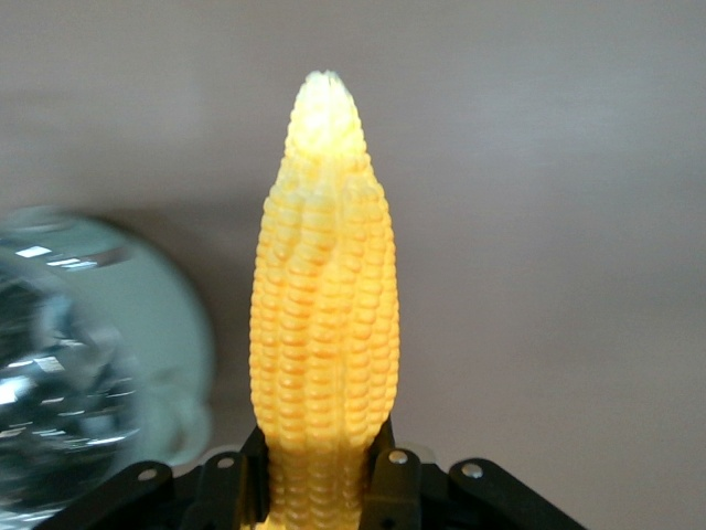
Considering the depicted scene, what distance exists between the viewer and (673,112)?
0.34 metres

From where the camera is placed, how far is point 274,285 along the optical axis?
0.11 metres

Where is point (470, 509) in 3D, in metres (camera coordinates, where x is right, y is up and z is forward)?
(0.027, -0.058, 0.101)

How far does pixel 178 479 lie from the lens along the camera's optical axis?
0.375 ft

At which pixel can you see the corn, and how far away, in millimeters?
[322,320], 109 millimeters

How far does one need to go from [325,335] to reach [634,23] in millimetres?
379

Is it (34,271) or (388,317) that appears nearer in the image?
(388,317)

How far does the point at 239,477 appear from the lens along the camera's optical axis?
0.351 feet

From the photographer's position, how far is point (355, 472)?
11.9cm

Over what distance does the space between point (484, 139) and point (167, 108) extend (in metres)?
0.28

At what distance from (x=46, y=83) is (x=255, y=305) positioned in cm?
39.7

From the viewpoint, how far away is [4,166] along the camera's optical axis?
0.40 m

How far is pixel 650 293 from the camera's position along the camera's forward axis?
381 millimetres

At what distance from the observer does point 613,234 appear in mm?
371

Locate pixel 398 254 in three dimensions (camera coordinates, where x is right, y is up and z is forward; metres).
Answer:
(0.039, 0.011, 0.391)

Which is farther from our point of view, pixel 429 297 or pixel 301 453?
pixel 429 297

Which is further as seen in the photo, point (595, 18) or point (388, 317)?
point (595, 18)

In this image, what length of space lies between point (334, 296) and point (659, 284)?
0.39m
